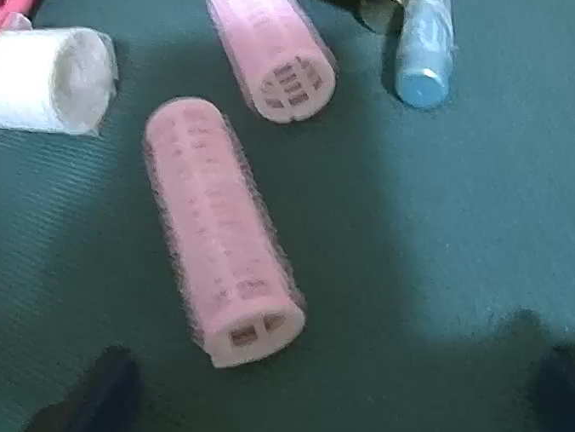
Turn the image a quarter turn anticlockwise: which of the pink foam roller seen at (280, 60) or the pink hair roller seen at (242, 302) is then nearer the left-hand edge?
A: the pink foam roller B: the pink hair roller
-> A
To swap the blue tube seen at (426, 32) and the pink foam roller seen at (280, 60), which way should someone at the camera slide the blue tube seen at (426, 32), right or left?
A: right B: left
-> B
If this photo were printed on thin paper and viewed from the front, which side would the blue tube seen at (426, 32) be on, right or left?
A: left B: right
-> B
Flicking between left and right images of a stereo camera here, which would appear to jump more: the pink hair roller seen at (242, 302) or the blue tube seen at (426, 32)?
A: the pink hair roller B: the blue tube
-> A
